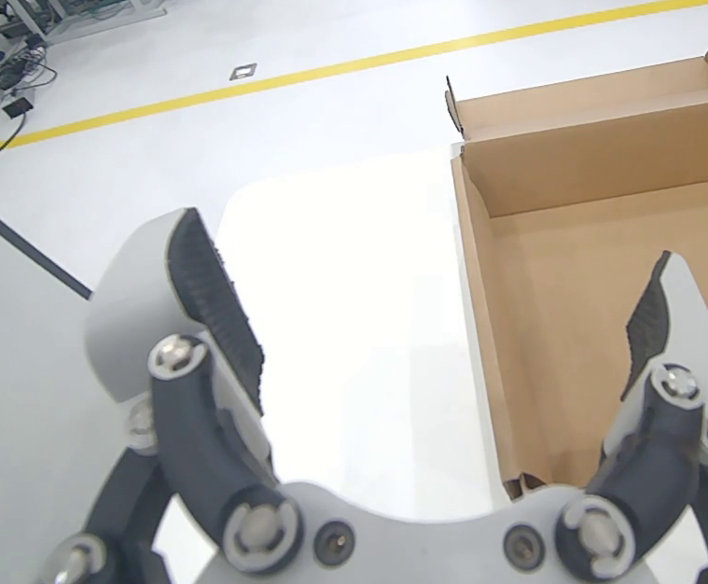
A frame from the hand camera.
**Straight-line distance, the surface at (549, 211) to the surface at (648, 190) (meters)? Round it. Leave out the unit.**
0.08

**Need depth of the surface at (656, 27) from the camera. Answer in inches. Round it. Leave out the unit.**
58

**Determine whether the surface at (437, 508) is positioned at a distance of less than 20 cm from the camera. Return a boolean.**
False

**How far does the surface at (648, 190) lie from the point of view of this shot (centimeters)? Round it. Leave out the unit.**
31

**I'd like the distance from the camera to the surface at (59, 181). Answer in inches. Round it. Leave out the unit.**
81

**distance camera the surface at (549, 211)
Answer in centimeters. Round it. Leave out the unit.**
33

